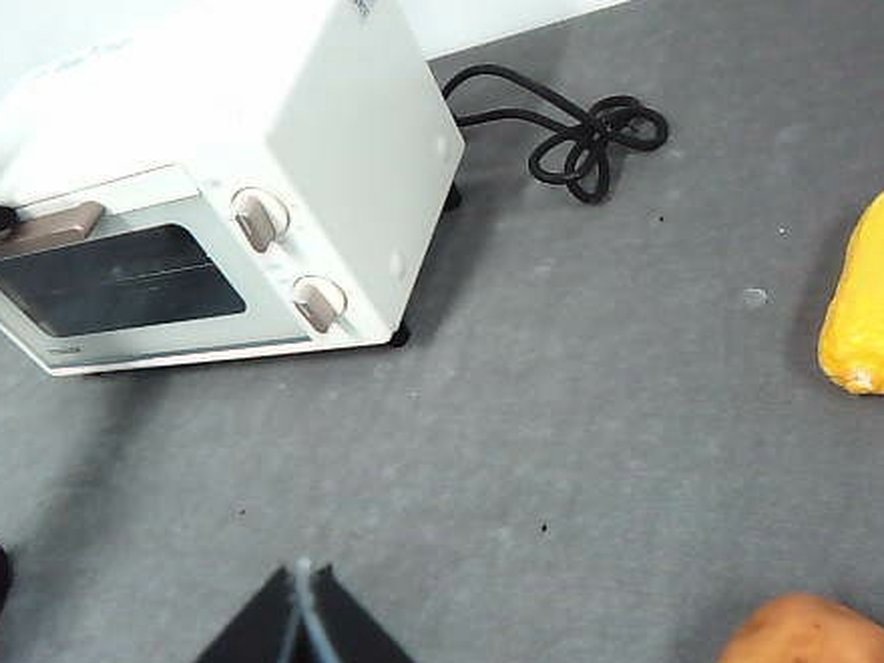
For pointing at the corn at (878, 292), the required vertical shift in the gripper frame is down.
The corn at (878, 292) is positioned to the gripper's right.
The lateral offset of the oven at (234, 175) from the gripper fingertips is 1.7 in left.
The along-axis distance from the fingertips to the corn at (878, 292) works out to 12.3 in.
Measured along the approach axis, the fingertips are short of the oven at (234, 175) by 16.8 in.
